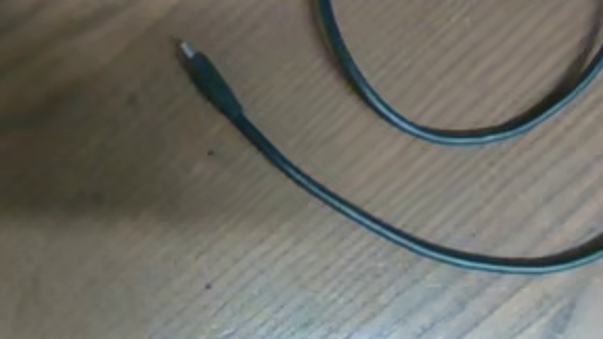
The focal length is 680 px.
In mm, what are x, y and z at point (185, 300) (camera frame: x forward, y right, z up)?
(241, -42, -47)

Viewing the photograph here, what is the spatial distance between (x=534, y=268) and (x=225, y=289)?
114mm

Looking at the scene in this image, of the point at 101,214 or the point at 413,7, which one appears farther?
the point at 413,7

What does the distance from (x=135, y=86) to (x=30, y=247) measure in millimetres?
71

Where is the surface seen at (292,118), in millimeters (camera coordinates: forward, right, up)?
(257, -4, 19)

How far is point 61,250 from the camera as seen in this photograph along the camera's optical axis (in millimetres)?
238

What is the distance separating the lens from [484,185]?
0.865 ft

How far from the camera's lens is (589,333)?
26.1 cm

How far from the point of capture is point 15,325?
0.231 meters

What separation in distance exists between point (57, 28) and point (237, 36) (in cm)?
6.8

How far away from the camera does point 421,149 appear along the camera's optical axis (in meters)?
0.262

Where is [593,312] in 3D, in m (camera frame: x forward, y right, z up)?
(0.262, 0.106, -0.053)

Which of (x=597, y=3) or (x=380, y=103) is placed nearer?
(x=380, y=103)

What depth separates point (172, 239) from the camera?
244mm

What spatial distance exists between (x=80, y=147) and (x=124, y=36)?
0.149ft

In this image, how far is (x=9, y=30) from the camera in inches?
9.73

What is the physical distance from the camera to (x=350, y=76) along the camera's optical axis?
0.855 feet

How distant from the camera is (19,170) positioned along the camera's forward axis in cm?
24.0

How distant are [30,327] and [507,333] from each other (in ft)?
0.568

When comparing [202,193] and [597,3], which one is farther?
[597,3]

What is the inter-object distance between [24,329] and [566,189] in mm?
206
